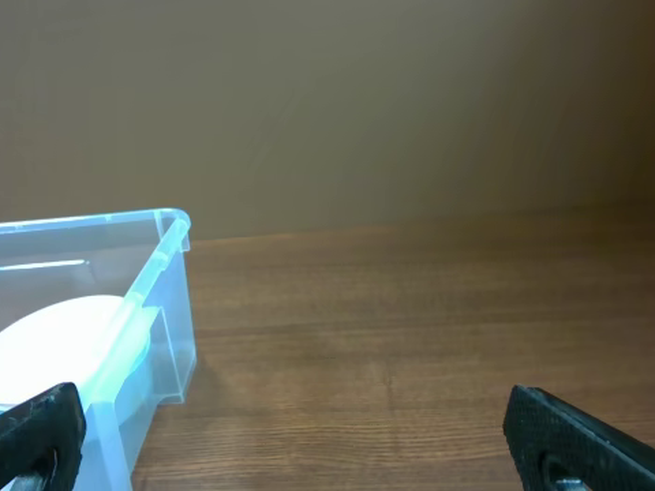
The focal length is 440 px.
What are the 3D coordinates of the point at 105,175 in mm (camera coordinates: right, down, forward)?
(-300, -95, 582)

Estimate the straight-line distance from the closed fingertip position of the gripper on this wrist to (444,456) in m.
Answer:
0.241

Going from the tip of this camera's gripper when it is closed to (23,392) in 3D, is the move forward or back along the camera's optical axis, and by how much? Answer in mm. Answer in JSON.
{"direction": "forward", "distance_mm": 180}

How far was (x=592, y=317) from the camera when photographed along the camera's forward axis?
42.1 centimetres

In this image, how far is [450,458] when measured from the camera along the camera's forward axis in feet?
0.963

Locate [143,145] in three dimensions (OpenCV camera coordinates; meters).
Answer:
(-0.241, -0.132, 0.568)

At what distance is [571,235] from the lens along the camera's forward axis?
1.880 ft

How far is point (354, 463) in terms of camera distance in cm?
29.4

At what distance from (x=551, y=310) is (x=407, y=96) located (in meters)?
0.309

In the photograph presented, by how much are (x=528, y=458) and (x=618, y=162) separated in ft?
2.218

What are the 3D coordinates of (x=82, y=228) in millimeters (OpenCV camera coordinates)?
(-208, -14, 363)

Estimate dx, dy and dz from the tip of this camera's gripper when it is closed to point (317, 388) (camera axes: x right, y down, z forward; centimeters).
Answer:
(-0.4, 8.0, 26.2)

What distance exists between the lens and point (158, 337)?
312mm

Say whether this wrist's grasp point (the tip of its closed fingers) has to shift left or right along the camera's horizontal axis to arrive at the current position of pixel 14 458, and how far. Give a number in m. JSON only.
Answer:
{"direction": "left", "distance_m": 0.046}

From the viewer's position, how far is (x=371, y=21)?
52.5 centimetres

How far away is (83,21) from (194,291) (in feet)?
1.112

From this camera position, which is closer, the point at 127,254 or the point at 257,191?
the point at 127,254

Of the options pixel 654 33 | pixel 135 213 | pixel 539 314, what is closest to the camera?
pixel 135 213

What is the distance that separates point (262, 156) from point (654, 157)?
1.786ft

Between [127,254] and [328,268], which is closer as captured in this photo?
[127,254]

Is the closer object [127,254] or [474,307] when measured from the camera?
[127,254]

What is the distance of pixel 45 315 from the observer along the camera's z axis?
0.347m

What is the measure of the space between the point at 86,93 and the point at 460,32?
0.465 metres

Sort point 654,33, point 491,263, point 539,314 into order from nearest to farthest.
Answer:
point 539,314 → point 491,263 → point 654,33

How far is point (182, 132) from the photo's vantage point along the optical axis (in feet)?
1.852

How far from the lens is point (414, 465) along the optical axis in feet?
0.954

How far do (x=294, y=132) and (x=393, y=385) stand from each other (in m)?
0.354
